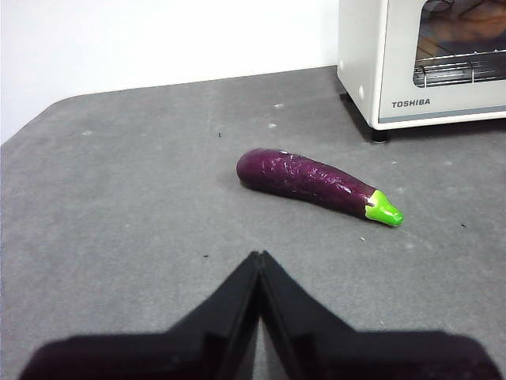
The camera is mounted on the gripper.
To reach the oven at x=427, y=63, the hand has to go right.
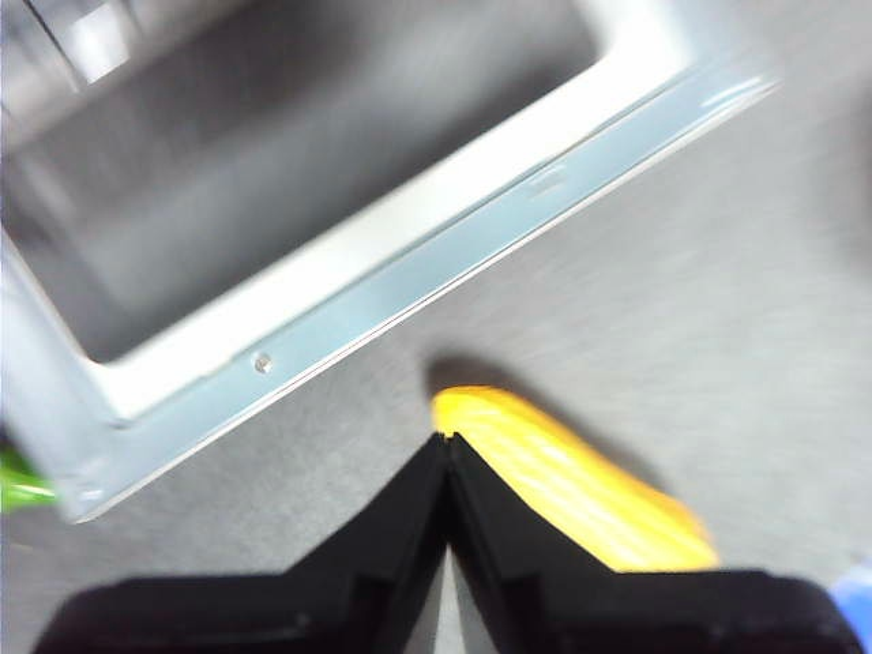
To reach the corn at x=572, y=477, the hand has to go right.
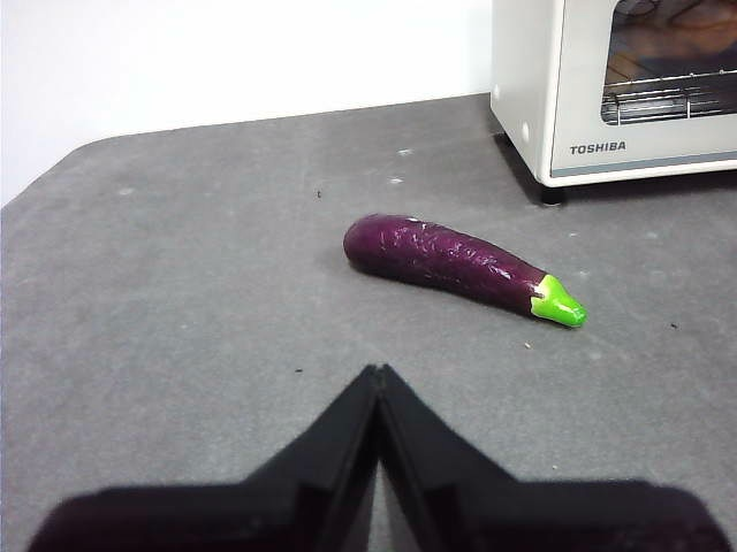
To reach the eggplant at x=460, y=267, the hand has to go right.
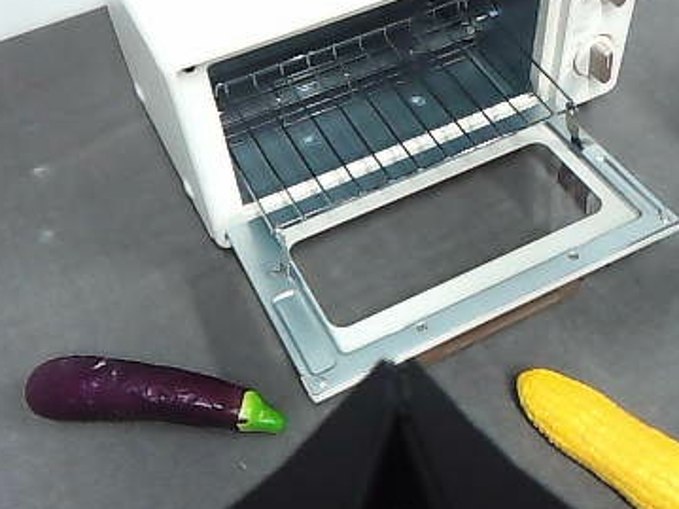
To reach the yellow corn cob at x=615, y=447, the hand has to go right.
